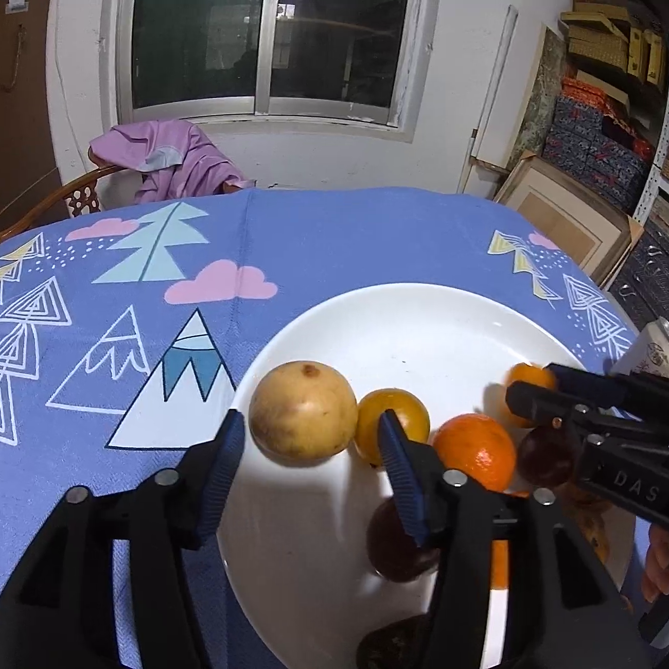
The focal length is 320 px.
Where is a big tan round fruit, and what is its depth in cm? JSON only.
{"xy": [302, 407], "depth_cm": 10.7}
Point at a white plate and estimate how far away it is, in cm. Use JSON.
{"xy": [293, 526], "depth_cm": 12.1}
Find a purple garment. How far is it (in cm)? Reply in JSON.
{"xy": [176, 159], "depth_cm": 67.2}
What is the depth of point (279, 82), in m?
0.888
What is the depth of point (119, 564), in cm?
10.2
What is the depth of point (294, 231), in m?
0.293
